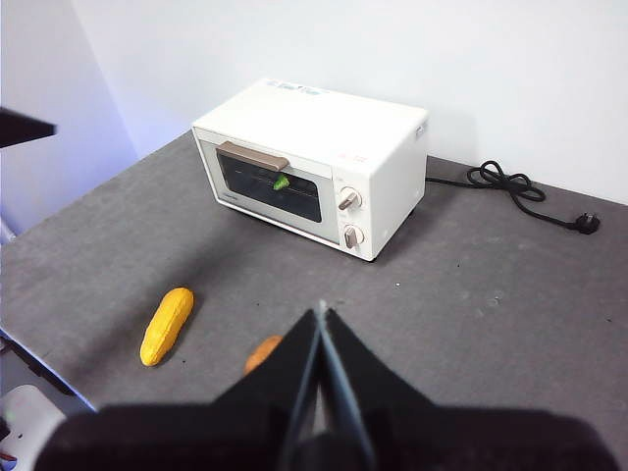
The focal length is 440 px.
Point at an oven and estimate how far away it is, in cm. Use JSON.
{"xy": [324, 123], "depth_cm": 72.8}
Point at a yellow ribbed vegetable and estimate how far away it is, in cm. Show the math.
Location: (167, 324)
Edges: (144, 365), (187, 288)
Apparent size = √((187 − 144)² + (365 − 288)²) = 88 px
Real size ≈ 13.0 cm
Depth = focal length × real size / apparent size = 440 × 13.0 / 88 = 65.0 cm
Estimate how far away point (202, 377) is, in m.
0.634
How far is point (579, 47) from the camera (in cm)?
69.6
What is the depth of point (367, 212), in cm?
66.2
